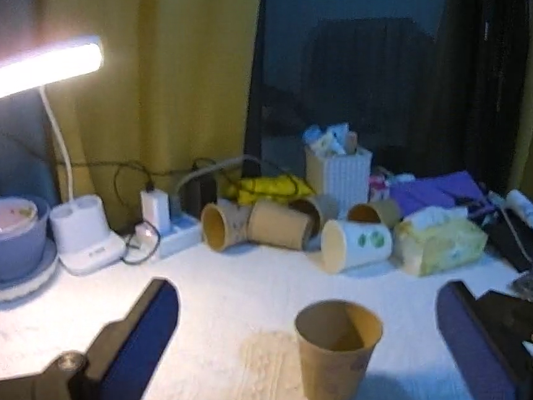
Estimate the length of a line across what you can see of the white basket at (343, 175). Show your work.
Physical size ≈ 11.3 cm
Opposite edges: (307, 181), (368, 181)
Size in pixels = 368 − 307 = 61 px
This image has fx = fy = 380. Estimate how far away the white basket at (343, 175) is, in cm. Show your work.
Depth = focal length × physical size / size in pixels = 380 × 11.3 / 61 = 70.4 cm
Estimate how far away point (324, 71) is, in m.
0.885
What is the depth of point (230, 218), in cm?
54.9
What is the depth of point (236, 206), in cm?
57.7
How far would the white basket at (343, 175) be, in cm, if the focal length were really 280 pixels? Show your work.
Depth = focal length × physical size / size in pixels = 280 × 11.3 / 61 = 51.9 cm
